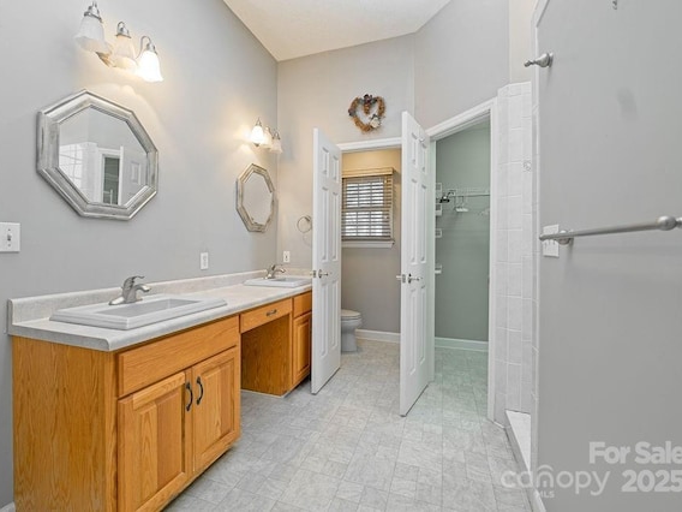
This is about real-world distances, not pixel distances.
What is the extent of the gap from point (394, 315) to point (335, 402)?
171 cm

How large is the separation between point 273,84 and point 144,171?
1.98 metres

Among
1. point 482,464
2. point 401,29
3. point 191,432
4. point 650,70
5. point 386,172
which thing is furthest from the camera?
point 386,172

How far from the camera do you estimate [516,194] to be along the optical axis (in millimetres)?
2056

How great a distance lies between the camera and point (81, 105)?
1.50 metres

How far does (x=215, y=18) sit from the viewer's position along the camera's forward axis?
96.8 inches

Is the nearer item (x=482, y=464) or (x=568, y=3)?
(x=568, y=3)

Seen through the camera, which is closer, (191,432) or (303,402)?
(191,432)

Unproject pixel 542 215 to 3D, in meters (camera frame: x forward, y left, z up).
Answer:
(1.42, -0.86, 0.17)

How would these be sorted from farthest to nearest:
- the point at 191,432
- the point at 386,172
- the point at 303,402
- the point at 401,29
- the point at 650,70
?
the point at 386,172, the point at 401,29, the point at 303,402, the point at 191,432, the point at 650,70

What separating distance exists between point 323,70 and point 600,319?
10.7 feet

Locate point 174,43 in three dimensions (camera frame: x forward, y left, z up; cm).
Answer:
(209, 110, 139)

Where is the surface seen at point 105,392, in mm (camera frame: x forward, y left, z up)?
(1101, 827, -477)

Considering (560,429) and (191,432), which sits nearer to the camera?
(560,429)

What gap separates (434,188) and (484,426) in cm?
183

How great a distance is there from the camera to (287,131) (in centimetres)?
339

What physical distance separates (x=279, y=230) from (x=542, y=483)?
278cm

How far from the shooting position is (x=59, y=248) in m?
1.44

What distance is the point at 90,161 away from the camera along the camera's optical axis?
1571 mm

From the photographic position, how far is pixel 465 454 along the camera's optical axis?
1833 mm

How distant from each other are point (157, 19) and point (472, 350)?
159 inches

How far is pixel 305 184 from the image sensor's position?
3306 millimetres

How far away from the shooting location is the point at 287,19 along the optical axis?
280 cm
